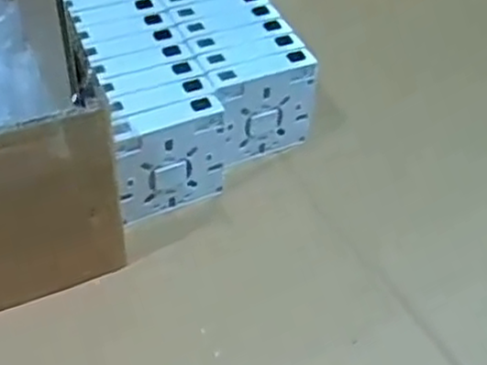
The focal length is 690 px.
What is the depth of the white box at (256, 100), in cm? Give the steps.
Opposite edges: (211, 83), (317, 61)
Real span ≈ 8.6 cm
Span in pixels = √((317 - 211)² + (83 - 61)²) = 108 px
Depth = focal length × real span / span in pixels = 690 × 8.6 / 108 = 54.9 cm
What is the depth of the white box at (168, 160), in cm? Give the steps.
Opposite edges: (214, 96), (125, 223)
Real span ≈ 11.2 cm
Span in pixels = √((214 - 125)² + (223 - 96)²) = 155 px
Depth = focal length × real span / span in pixels = 690 × 11.2 / 155 = 49.9 cm
